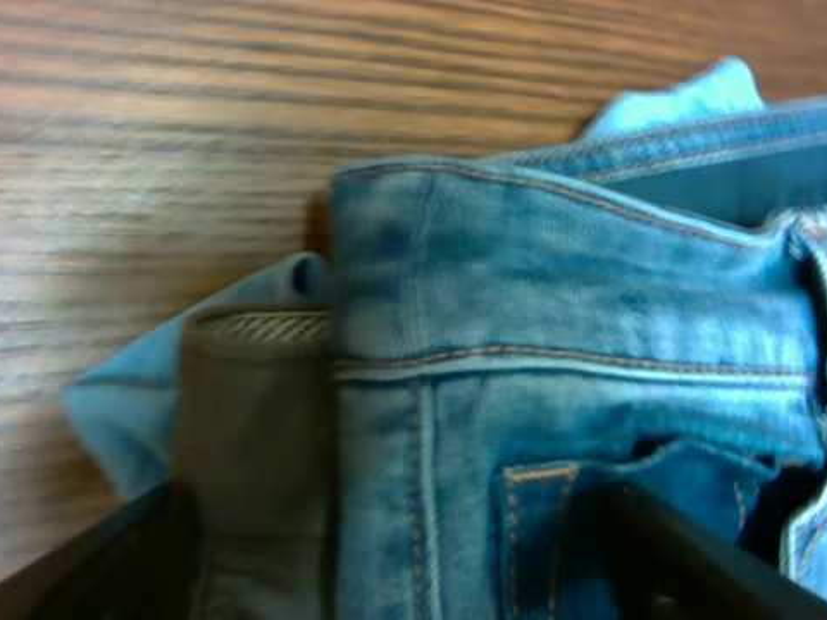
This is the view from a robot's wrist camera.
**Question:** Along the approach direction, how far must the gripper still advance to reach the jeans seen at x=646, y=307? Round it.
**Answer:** roughly 2 centimetres

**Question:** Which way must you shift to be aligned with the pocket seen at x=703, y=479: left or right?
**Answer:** right

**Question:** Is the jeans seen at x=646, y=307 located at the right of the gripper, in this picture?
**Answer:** yes

